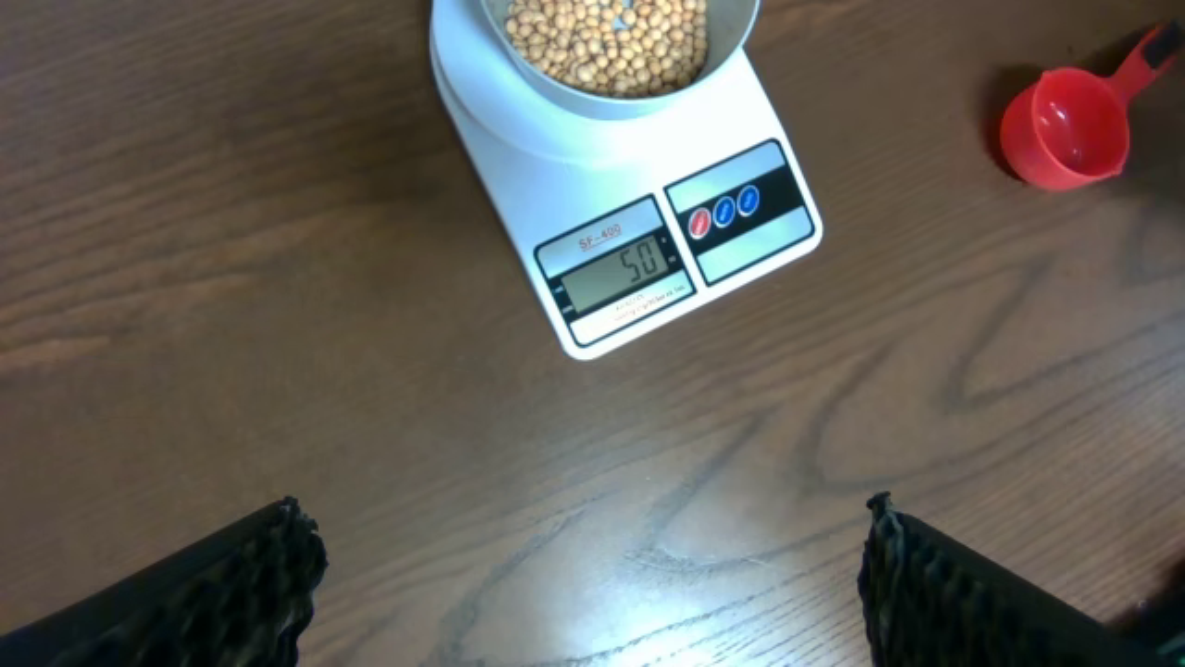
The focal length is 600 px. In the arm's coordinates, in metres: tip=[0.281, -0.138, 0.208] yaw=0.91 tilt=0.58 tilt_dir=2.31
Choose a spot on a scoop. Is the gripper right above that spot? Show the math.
Scoop: pixel (1063, 128)
Spot straight below the gripper: (547, 444)
Offset right in the picture ≈ 0.289 m
Offset up in the picture ≈ 0.180 m
Picture right, in the arm's axes = (cos(yaw), sin(yaw)) = (cos(0.91), sin(0.91)) = (0.614, 0.790)
Picture up, in the arm's axes = (-sin(yaw), cos(yaw)) = (-0.790, 0.614)
Move = offset right · picture right + offset up · picture up = 0.289 · (0.614, 0.790) + 0.180 · (-0.790, 0.614) = (0.035, 0.339) m
Target = tip + move = (0.281, -0.138) + (0.035, 0.339) = (0.316, 0.201) m
Length of the move = √(0.035² + 0.339²) = 0.341 m
Lined up (within 0.02 m)? 0.341 ≥ 0.02, so no
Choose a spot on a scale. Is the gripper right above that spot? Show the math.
Scale: pixel (656, 204)
Spot straight below the gripper: (547, 444)
Offset right in the picture ≈ 0.052 m
Offset up in the picture ≈ 0.121 m
Picture right, in the arm's axes = (cos(yaw), sin(yaw)) = (cos(0.91), sin(0.91)) = (0.614, 0.790)
Picture up, in the arm's axes = (-sin(yaw), cos(yaw)) = (-0.790, 0.614)
Move = offset right · picture right + offset up · picture up = 0.052 · (0.614, 0.790) + 0.121 · (-0.790, 0.614) = (-0.064, 0.115) m
Target = tip + move = (0.281, -0.138) + (-0.064, 0.115) = (0.217, -0.023) m
Length of the move = √((-0.064)² + 0.115²) = 0.132 m
Lined up (within 0.02 m)? 0.132 ≥ 0.02, so no
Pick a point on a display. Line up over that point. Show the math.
Display: pixel (632, 265)
Spot straight below the gripper: (547, 444)
Offset right in the picture ≈ 0.040 m
Offset up in the picture ≈ 0.091 m
Picture right, in the arm's axes = (cos(yaw), sin(yaw)) = (cos(0.91), sin(0.91)) = (0.614, 0.790)
Picture up, in the arm's axes = (-sin(yaw), cos(yaw)) = (-0.790, 0.614)
Move = offset right · picture right + offset up · picture up = 0.040 · (0.614, 0.790) + 0.091 · (-0.790, 0.614) = (-0.047, 0.087) m
Target = tip + move = (0.281, -0.138) + (-0.047, 0.087) = (0.234, -0.051) m
Length of the move = √((-0.047)² + 0.087²) = 0.099 m
Already lined up (within 0.02 m)? 0.099 ≥ 0.02, so no
